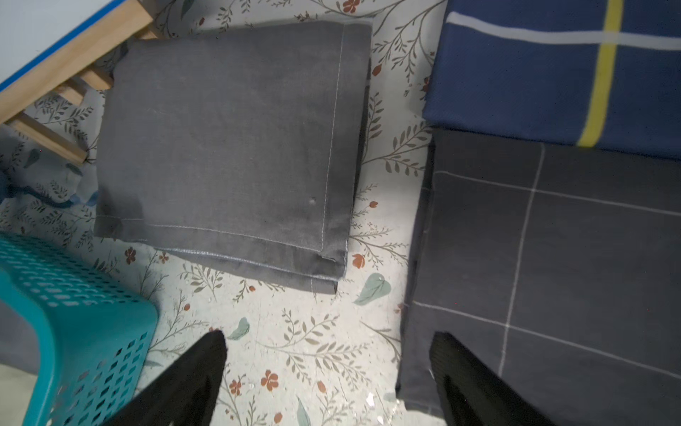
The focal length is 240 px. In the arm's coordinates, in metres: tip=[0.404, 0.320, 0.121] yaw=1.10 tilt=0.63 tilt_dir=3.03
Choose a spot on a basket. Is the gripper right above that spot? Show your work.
Basket: at (73, 332)
Going straight down, the gripper lands at: (364, 290)
Offset right in the image ≈ -0.189 m
Offset up in the image ≈ -0.022 m
Image right, in the arm's axes = (cos(yaw), sin(yaw)) = (cos(1.10), sin(1.10)) = (0.454, 0.891)
Image up, in the arm's axes = (-sin(yaw), cos(yaw)) = (-0.891, 0.454)
Move = offset right × image right + offset up × image up = -0.189 × (0.454, 0.891) + (-0.022) × (-0.891, 0.454) = (-0.066, -0.178) m
Goal = tip + move = (0.404, 0.320) + (-0.066, -0.178) = (0.338, 0.142) m
Distance to move = √((-0.066)² + (-0.178)²) = 0.190 m
Lined up (within 0.02 m)? 0.190 ≥ 0.02, so no
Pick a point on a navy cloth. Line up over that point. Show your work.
Navy cloth: at (533, 74)
Going straight down, the gripper lands at: (364, 290)
Offset right in the image ≈ 0.122 m
Offset up in the image ≈ 0.146 m
Image right, in the arm's axes = (cos(yaw), sin(yaw)) = (cos(1.10), sin(1.10)) = (0.454, 0.891)
Image up, in the arm's axes = (-sin(yaw), cos(yaw)) = (-0.891, 0.454)
Move = offset right × image right + offset up × image up = 0.122 × (0.454, 0.891) + 0.146 × (-0.891, 0.454) = (-0.075, 0.175) m
Goal = tip + move = (0.404, 0.320) + (-0.075, 0.175) = (0.329, 0.495) m
Distance to move = √((-0.075)² + 0.175²) = 0.190 m
Lined up to begin with (within 0.02 m)? 0.190 ≥ 0.02, so no
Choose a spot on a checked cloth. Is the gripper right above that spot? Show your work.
Checked cloth: at (553, 257)
Going straight down, the gripper lands at: (364, 290)
Offset right in the image ≈ 0.124 m
Offset up in the image ≈ 0.030 m
Image right, in the arm's axes = (cos(yaw), sin(yaw)) = (cos(1.10), sin(1.10)) = (0.454, 0.891)
Image up, in the arm's axes = (-sin(yaw), cos(yaw)) = (-0.891, 0.454)
Move = offset right × image right + offset up × image up = 0.124 × (0.454, 0.891) + 0.030 × (-0.891, 0.454) = (0.030, 0.124) m
Goal = tip + move = (0.404, 0.320) + (0.030, 0.124) = (0.434, 0.444) m
Distance to move = √(0.030² + 0.124²) = 0.128 m
Lined up (within 0.02 m)? 0.128 ≥ 0.02, so no
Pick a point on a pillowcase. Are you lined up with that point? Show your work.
Pillowcase: at (229, 147)
Going straight down, the gripper lands at: (364, 290)
Offset right in the image ≈ -0.097 m
Offset up in the image ≈ 0.105 m
Image right, in the arm's axes = (cos(yaw), sin(yaw)) = (cos(1.10), sin(1.10)) = (0.454, 0.891)
Image up, in the arm's axes = (-sin(yaw), cos(yaw)) = (-0.891, 0.454)
Move = offset right × image right + offset up × image up = -0.097 × (0.454, 0.891) + 0.105 × (-0.891, 0.454) = (-0.138, -0.039) m
Goal = tip + move = (0.404, 0.320) + (-0.138, -0.039) = (0.266, 0.281) m
Distance to move = √((-0.138)² + (-0.039)²) = 0.143 m
Lined up (within 0.02 m)? 0.143 ≥ 0.02, so no
